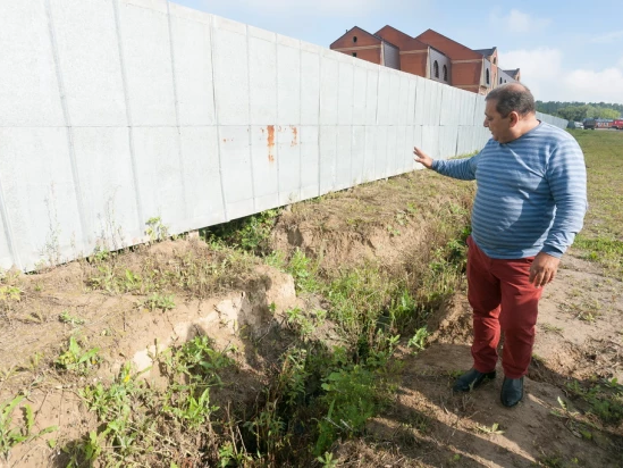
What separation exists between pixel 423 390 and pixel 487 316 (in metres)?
0.69

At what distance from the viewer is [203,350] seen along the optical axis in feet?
9.98

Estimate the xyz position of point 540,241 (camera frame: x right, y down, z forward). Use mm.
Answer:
(1398, 45, 2384)

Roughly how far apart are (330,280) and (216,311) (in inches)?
70.4

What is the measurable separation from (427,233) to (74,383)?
15.9ft

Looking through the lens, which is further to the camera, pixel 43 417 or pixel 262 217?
pixel 262 217

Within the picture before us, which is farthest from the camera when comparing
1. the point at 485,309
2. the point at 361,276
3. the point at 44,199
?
the point at 361,276

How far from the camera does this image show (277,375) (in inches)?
129

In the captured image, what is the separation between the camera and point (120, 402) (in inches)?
96.3

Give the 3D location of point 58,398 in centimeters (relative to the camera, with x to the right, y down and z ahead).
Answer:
(-145, 94, 229)

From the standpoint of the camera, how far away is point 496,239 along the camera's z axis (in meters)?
2.41

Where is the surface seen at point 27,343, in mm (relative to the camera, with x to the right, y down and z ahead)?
(-1761, 680, 2480)

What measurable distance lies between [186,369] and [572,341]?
316cm

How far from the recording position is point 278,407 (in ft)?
10.3

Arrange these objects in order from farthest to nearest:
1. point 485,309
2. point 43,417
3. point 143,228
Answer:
point 143,228
point 485,309
point 43,417

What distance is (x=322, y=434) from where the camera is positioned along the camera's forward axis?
2.57 m

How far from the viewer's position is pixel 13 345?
2.45 meters

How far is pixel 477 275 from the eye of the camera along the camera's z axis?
8.75ft

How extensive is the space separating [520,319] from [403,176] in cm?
664

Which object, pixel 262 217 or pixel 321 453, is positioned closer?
pixel 321 453

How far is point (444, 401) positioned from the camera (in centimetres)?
266

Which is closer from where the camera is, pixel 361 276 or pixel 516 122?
pixel 516 122

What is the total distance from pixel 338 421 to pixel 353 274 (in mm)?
2224
